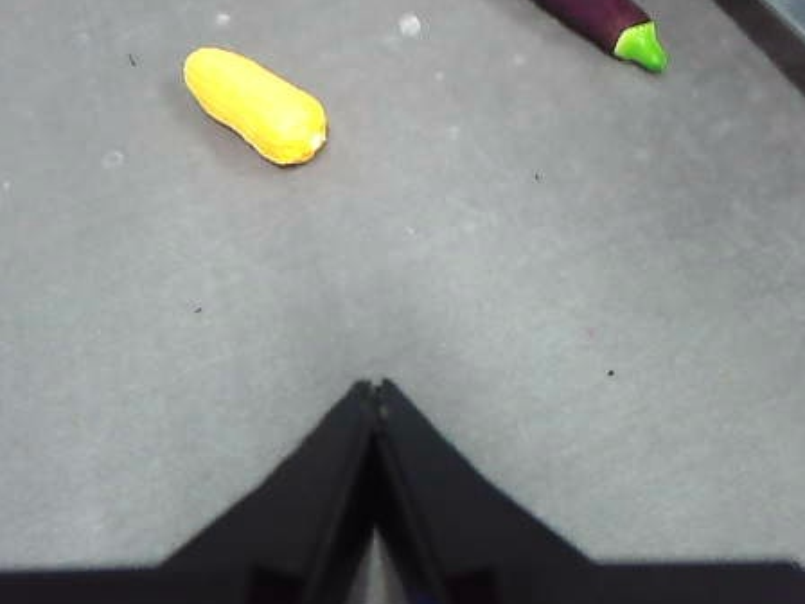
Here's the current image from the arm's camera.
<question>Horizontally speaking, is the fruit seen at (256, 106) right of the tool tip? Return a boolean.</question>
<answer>false</answer>
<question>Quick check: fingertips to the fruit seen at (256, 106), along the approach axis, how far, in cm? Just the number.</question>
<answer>40.7</answer>
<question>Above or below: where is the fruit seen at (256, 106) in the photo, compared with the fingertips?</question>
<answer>above</answer>
